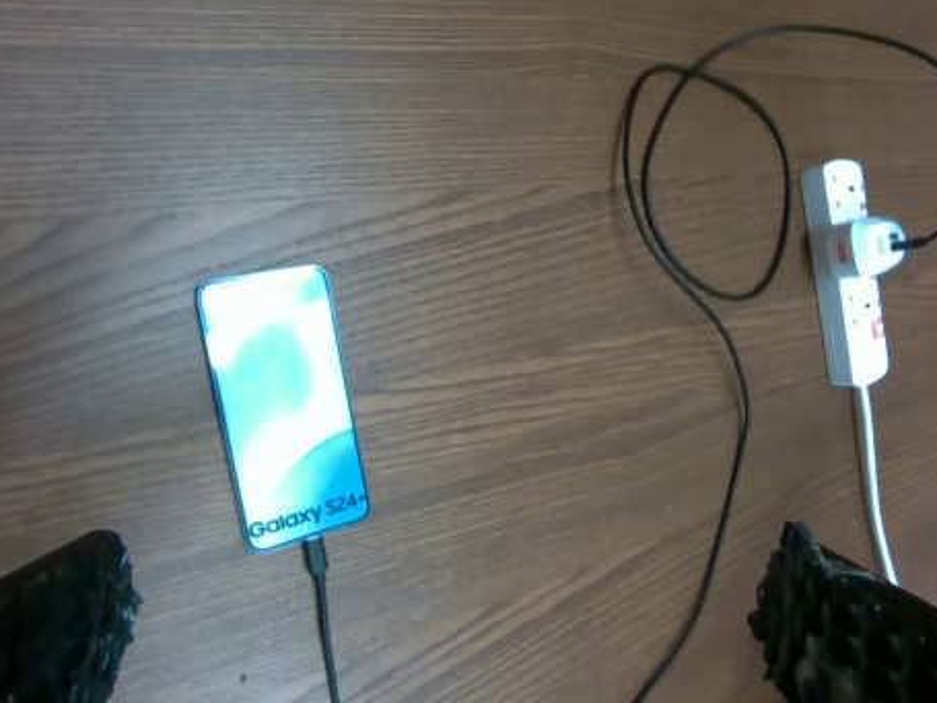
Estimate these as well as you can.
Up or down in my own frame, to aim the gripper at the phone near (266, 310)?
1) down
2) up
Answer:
1) down
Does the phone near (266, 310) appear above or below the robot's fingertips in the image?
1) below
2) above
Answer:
2) above
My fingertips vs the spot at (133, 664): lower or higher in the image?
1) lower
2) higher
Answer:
2) higher
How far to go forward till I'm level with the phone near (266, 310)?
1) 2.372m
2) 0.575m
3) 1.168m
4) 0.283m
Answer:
4) 0.283m
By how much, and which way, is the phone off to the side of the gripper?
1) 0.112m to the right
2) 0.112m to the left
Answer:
2) 0.112m to the left
